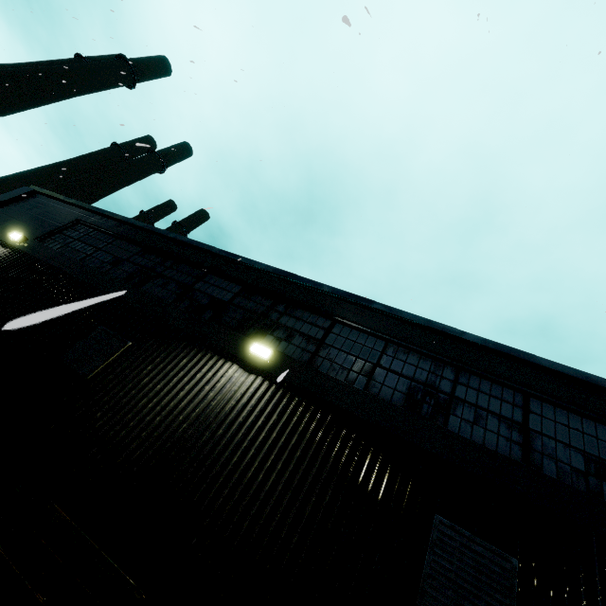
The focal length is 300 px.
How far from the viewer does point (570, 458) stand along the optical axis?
480 cm

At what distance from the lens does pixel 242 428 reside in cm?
512

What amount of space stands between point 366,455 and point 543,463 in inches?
110

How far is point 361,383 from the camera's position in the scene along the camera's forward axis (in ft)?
19.2

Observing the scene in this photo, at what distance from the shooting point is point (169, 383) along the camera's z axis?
577cm

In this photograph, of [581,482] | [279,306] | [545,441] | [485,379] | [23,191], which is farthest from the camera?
[23,191]

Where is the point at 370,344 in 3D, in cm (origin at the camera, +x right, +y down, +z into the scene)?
(146, 89, 653)

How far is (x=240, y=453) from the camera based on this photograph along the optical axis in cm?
483

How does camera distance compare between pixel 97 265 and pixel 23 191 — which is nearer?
pixel 97 265

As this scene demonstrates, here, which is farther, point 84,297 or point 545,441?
point 84,297

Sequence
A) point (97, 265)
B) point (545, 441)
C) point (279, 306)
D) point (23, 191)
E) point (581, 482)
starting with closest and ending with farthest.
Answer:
point (581, 482) → point (545, 441) → point (279, 306) → point (97, 265) → point (23, 191)

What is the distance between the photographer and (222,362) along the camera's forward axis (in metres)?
6.10

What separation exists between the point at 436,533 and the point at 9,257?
12407 mm

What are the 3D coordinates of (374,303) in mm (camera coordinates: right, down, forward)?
(1654, 11, 7012)

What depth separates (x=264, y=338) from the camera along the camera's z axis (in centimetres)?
671

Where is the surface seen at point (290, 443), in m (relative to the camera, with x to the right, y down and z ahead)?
(-0.21, 2.28, 4.92)

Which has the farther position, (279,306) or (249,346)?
(279,306)

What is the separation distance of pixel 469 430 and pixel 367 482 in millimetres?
2041

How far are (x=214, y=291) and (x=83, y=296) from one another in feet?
10.6

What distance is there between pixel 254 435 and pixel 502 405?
14.5ft

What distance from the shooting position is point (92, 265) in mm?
8836

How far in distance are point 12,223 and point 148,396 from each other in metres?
9.73

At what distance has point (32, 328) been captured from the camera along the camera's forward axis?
6.90m
